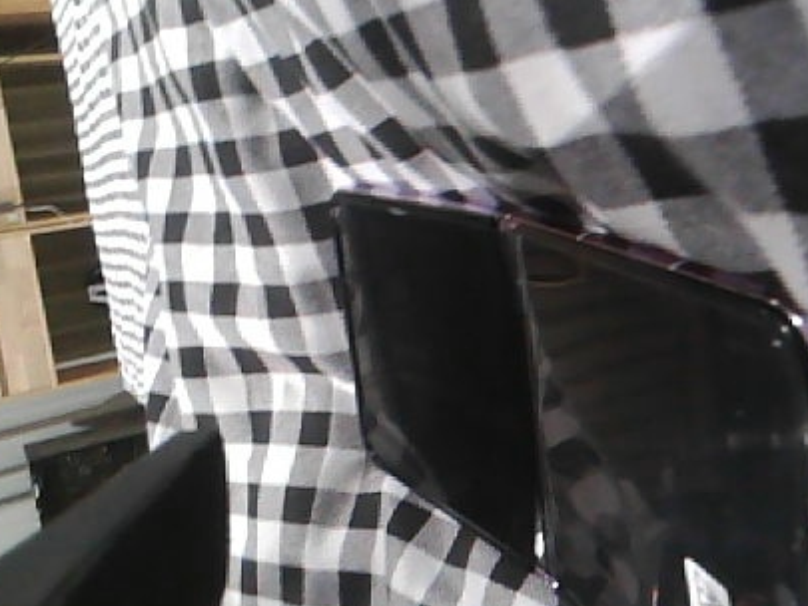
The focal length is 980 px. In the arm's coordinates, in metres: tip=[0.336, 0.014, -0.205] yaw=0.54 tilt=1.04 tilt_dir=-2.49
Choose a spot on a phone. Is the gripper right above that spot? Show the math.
Phone: at (685, 505)
Spot straight below the gripper: (696, 445)
Gap right in the image ≈ 0.001 m
Gap up in the image ≈ -0.010 m
Image right, in the arm's axes = (cos(yaw), sin(yaw)) = (cos(0.54), sin(0.54)) = (0.858, 0.514)
Image up, in the arm's axes = (-sin(yaw), cos(yaw)) = (-0.514, 0.858)
Move = gap right × image right + gap up × image up = 0.001 × (0.858, 0.514) + (-0.010) × (-0.514, 0.858) = (0.006, -0.008) m
Goal = tip + move = (0.336, 0.014) + (0.006, -0.008) = (0.342, 0.006) m
Distance to move = √(0.006² + (-0.008)²) = 0.010 m
Lined up (within 0.02 m)? 0.010 < 0.02, so yes
